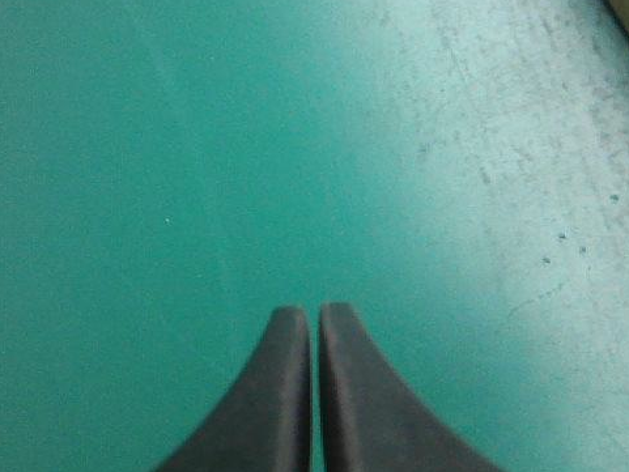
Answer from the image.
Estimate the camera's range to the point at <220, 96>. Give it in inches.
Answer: 14.0 in, roughly.
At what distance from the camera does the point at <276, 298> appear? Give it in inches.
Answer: Roughly 13.2 in from the viewpoint.
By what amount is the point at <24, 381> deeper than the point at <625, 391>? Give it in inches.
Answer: About 3.0 in.
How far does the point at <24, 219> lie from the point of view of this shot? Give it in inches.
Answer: It's 14.9 in away.
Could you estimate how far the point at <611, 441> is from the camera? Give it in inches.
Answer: Around 11.5 in.
